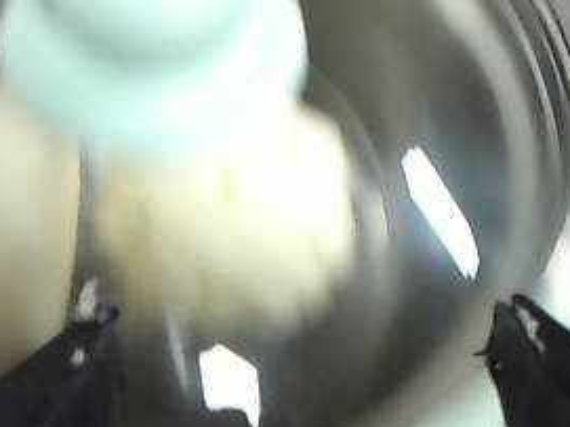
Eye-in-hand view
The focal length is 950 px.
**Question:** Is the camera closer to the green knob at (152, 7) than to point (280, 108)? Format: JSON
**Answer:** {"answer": true}

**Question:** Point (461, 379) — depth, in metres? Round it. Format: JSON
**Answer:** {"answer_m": 0.17}

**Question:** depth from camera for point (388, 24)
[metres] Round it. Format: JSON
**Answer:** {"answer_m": 0.23}

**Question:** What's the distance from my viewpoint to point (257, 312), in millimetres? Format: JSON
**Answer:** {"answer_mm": 203}

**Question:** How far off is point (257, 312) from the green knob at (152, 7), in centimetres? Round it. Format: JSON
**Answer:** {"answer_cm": 9}

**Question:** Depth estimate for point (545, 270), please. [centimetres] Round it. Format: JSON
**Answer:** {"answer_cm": 18}

